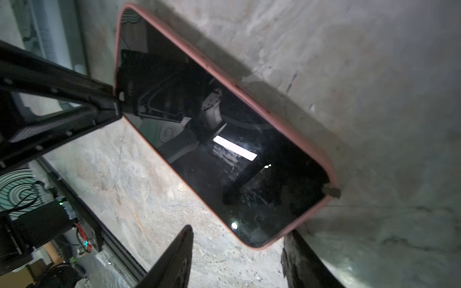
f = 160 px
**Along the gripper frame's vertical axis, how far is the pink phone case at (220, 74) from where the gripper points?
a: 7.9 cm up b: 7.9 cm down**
a

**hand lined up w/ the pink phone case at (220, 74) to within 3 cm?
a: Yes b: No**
b

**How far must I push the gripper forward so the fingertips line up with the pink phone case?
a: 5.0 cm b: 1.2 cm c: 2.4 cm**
c

